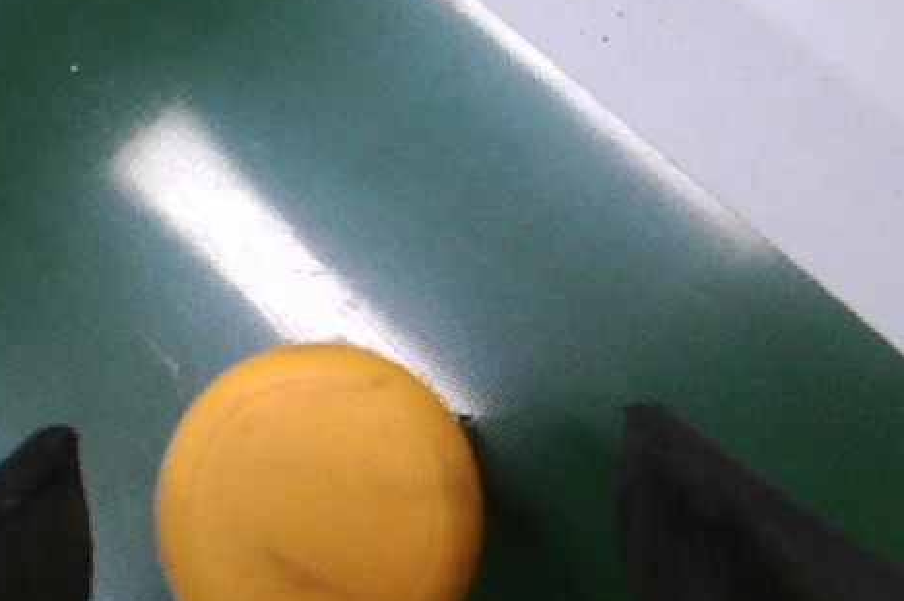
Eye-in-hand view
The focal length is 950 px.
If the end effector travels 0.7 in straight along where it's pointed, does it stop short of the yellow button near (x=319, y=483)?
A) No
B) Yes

A

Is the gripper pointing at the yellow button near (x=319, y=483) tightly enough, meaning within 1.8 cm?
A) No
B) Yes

B

